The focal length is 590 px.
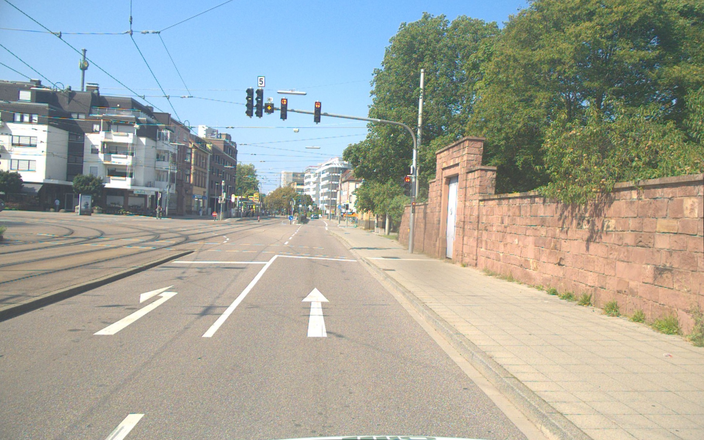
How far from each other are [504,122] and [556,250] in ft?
45.3

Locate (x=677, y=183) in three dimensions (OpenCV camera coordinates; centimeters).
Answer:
(425, -41, 787)

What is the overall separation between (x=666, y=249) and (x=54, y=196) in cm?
7936

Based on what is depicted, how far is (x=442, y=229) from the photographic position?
73.0 ft

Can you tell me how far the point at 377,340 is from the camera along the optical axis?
732cm

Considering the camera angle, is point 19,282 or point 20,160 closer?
point 19,282

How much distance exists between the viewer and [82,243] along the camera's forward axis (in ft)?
73.9

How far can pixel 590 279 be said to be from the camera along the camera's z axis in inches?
401

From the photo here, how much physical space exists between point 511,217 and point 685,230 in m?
6.76

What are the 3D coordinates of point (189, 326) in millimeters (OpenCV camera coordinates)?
(-2273, 1415, 8016)

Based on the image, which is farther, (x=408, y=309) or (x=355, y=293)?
(x=355, y=293)

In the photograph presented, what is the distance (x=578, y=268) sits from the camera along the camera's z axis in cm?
1065

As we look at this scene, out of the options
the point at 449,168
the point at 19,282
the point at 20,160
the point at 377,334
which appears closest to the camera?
the point at 377,334

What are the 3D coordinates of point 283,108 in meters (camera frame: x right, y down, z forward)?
(-3.05, -4.24, 24.39)

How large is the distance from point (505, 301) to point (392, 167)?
2921cm

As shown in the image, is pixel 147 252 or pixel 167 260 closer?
pixel 167 260

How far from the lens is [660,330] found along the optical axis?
767 cm

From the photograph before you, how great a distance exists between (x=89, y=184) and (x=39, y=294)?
70.0 m

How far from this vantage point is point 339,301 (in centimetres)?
1051

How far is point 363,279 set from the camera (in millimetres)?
14335

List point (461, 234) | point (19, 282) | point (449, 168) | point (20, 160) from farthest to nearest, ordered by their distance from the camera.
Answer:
point (20, 160)
point (449, 168)
point (461, 234)
point (19, 282)

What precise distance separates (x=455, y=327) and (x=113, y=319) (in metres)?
4.72

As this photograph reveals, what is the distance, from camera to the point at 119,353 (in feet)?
20.9
